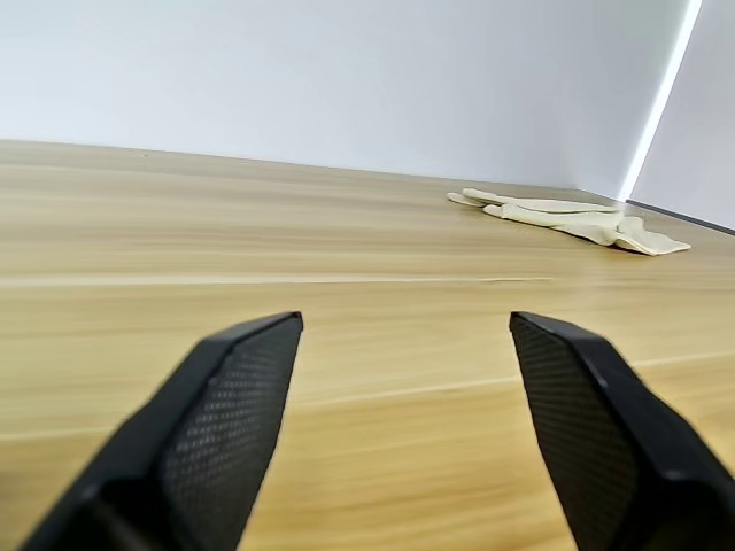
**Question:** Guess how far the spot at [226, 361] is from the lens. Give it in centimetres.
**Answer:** I'd say 6.5 cm.

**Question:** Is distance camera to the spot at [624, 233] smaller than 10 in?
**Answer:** Nope.

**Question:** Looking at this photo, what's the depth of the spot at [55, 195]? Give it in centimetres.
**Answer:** 34.7 cm.

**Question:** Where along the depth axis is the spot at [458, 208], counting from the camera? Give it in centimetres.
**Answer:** I'd estimate 55.0 cm.

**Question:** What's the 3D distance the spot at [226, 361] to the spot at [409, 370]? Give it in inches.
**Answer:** About 5.4 in, straight-line.

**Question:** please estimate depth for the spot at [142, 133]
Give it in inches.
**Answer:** The spot at [142, 133] sits about 22.3 in away.

